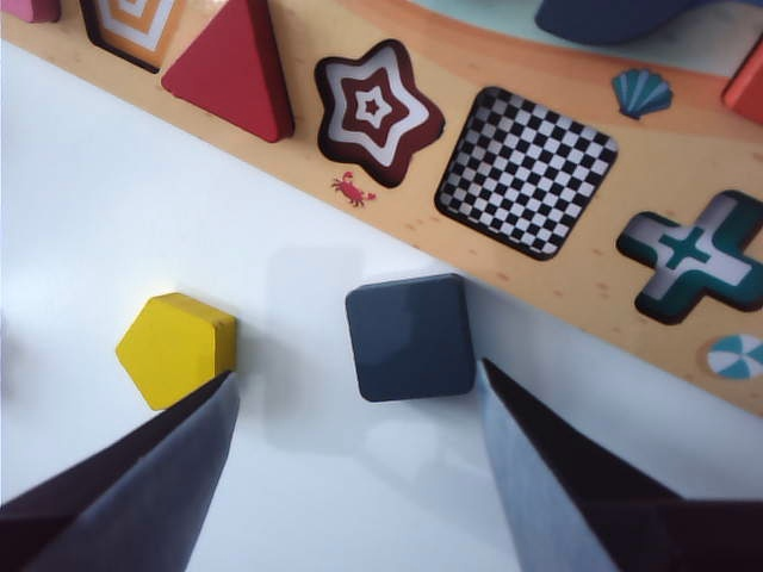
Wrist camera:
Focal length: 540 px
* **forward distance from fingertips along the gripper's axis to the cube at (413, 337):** 1 centimetre
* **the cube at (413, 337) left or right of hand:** right
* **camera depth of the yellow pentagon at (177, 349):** 16 centimetres
